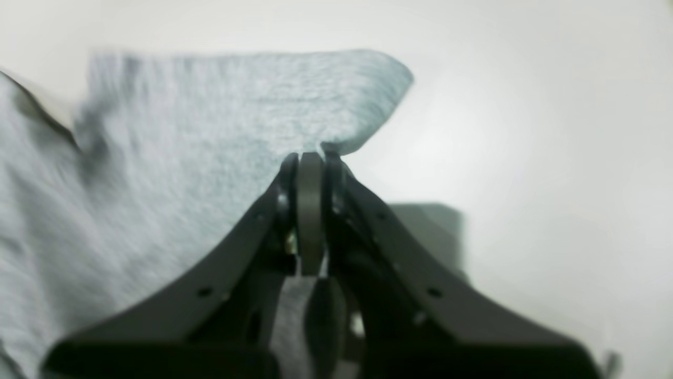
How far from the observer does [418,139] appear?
0.130m

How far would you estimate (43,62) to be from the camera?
0.586 ft

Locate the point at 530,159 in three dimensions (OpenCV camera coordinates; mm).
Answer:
(80, -13, 120)

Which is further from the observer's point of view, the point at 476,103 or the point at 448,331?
the point at 476,103

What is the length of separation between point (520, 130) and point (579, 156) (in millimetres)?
24

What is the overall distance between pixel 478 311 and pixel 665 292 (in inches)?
4.55

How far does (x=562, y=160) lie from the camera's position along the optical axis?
0.382 feet

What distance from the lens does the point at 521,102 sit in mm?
121

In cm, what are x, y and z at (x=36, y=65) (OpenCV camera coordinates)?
(-19.3, -8.0, 18.0)

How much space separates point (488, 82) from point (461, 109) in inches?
0.60

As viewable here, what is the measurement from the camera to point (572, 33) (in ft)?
0.382

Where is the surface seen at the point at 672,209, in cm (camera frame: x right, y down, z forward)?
(12.8, 0.7, 10.8)

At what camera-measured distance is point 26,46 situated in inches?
7.25

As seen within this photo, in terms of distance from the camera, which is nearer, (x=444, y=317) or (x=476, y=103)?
(x=444, y=317)

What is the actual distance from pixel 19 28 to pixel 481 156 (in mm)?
298

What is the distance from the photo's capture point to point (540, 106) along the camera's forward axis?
0.390 ft

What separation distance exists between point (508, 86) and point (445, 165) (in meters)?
0.042

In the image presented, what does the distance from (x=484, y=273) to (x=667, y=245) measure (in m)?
0.067

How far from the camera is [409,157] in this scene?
0.430ft

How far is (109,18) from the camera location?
0.552ft
